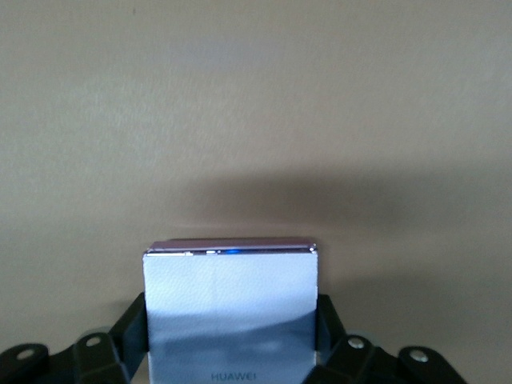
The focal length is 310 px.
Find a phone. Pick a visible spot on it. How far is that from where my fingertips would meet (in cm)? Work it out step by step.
Where the fingertips would meet: pixel (237, 305), depth ≈ 16.4 cm
Phone: pixel (232, 302), depth ≈ 13.2 cm
Ahead = object depth − fingertip depth = 13.2 − 16.4 = -3.2 cm
Right of the fingertips ≈ 0.0 cm
Down from the fingertips ≈ -1.3 cm
Total distance = √(ahead² + right² + down²) = √((-3.2)² + 0.0² + (-1.3)²) = 3.5 cm
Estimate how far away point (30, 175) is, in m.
0.148
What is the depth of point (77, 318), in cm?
15.4
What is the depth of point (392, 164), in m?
0.144
